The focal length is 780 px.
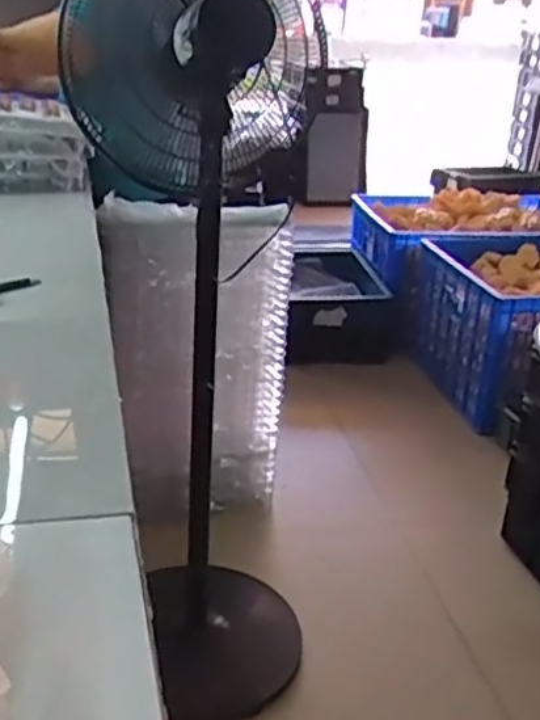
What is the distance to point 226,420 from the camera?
1.762m

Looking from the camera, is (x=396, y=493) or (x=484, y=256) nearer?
(x=396, y=493)

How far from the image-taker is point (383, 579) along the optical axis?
171.1 centimetres

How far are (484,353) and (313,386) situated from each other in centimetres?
52.8

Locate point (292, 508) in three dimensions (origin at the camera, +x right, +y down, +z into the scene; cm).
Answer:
(5.6, 36.3, 191.9)

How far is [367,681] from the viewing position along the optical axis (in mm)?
1425

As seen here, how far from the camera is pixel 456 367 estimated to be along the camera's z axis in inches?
94.74

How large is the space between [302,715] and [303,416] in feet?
3.461

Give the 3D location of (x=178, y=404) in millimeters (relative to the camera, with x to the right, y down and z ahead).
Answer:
(-203, 99, 1735)

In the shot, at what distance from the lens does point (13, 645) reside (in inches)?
15.61

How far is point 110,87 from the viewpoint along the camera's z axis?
119.3 centimetres

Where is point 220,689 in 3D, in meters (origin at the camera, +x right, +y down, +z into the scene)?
(-0.086, 0.574, 1.356)

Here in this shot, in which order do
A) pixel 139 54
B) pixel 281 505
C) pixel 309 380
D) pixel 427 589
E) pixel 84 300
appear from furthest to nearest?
pixel 309 380
pixel 281 505
pixel 427 589
pixel 139 54
pixel 84 300

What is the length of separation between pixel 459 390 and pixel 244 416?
881 mm

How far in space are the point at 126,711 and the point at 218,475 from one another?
140.9cm

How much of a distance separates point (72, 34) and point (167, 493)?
1.011m

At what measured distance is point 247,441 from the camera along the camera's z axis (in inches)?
71.19

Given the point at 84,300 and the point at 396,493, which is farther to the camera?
the point at 396,493

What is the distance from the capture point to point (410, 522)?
192.6cm

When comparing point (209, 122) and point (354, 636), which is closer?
point (209, 122)

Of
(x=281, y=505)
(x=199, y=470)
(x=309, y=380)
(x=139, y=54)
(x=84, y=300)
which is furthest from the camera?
(x=309, y=380)

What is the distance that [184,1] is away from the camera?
1.155m

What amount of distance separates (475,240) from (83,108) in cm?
185.1
